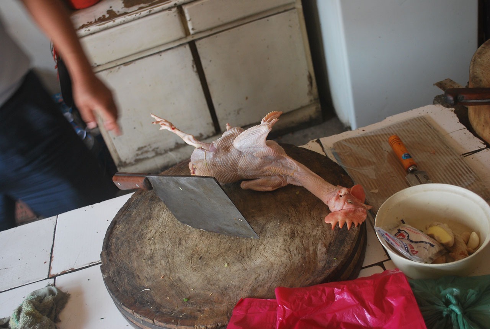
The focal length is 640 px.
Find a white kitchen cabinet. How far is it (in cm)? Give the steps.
Pixel: (161, 99)
Opposite edges: (139, 171), (173, 48)
Apparent size = √((173 - 139)² + (171 - 48)²) = 128 px
Real size ≈ 40.7 cm
Depth = focal length × real size / apparent size = 640 × 40.7 / 128 = 203.5 cm
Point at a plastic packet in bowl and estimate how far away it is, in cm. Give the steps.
Pixel: (412, 243)
Opposite edges: (374, 227), (442, 254)
Apparent size = √((442 - 374)² + (254 - 227)²) = 73 px
Real size ≈ 12.4 cm
Depth = focal length × real size / apparent size = 640 × 12.4 / 73 = 108.7 cm
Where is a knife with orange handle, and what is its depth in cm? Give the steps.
Pixel: (407, 162)
Opposite edges: (390, 136), (422, 183)
Apparent size = √((422 - 390)² + (183 - 136)²) = 57 px
Real size ≈ 11.4 cm
Depth = focal length × real size / apparent size = 640 × 11.4 / 57 = 128.0 cm
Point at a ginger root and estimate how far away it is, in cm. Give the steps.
Pixel: (453, 242)
Opposite edges: (426, 231), (474, 251)
Apparent size = √((474 - 426)² + (251 - 231)²) = 52 px
Real size ≈ 8.9 cm
Depth = focal length × real size / apparent size = 640 × 8.9 / 52 = 109.5 cm
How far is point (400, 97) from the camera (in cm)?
188.5
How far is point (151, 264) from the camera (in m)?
1.196
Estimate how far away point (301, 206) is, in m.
1.223
